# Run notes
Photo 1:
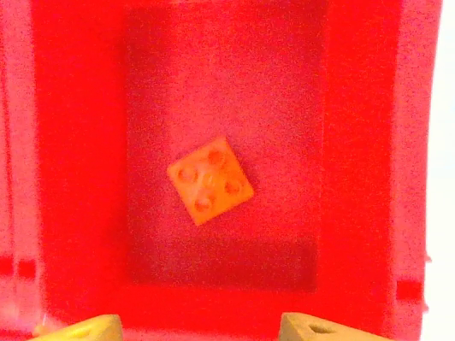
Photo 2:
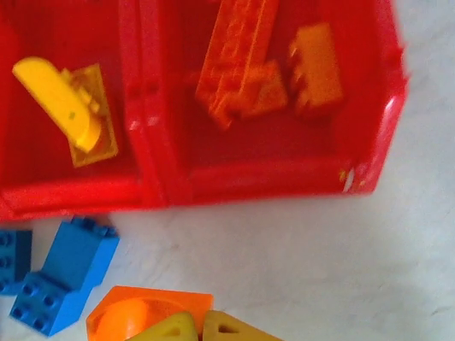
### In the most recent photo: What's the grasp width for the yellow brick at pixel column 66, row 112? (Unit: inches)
0.8 in

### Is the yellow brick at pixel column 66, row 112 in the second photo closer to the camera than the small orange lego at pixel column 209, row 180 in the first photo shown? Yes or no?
No

